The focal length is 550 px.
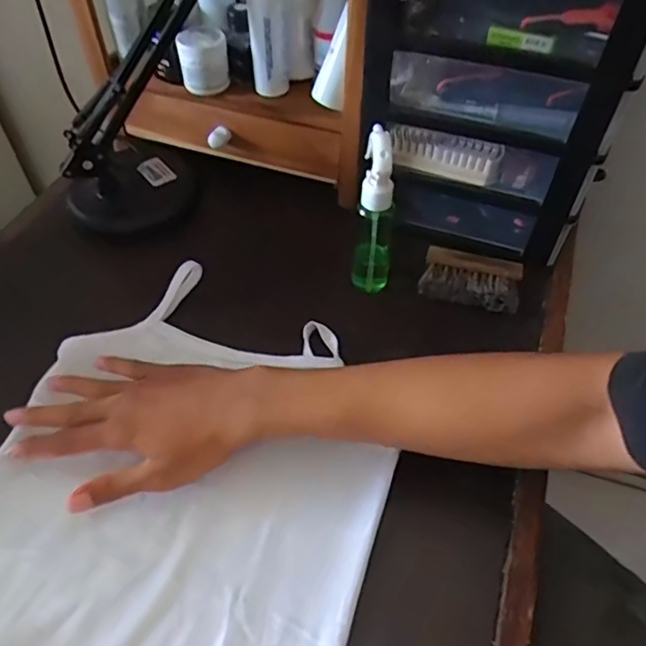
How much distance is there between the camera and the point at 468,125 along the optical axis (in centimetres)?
48.9

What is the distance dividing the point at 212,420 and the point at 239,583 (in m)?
0.12

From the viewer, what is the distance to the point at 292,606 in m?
0.38

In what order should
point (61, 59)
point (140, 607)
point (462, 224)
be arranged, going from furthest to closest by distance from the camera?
1. point (61, 59)
2. point (462, 224)
3. point (140, 607)

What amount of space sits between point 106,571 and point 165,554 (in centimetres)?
4.1

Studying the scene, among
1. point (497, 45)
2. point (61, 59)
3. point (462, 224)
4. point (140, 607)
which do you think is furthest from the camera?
point (61, 59)

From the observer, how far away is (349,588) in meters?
0.38

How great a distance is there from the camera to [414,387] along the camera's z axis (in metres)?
0.39

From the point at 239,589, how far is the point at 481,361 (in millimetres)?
234

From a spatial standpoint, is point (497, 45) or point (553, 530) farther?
point (553, 530)

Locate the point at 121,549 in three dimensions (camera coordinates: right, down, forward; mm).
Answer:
(-147, 166, 401)

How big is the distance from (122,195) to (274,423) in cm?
35.4

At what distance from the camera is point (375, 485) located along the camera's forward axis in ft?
1.36

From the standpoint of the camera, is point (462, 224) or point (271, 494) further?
point (462, 224)

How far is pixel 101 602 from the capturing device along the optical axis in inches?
14.97

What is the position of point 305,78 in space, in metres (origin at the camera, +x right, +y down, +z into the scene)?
(-0.018, -0.262, 0.589)

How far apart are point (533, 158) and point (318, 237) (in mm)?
215

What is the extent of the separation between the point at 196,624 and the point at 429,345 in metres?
0.33

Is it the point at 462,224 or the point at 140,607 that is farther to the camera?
the point at 462,224

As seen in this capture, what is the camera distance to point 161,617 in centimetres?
37.6

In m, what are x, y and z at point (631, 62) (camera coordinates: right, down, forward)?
(0.315, -0.266, 0.563)

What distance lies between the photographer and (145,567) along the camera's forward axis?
1.300 ft

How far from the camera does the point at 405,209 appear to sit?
0.58 metres
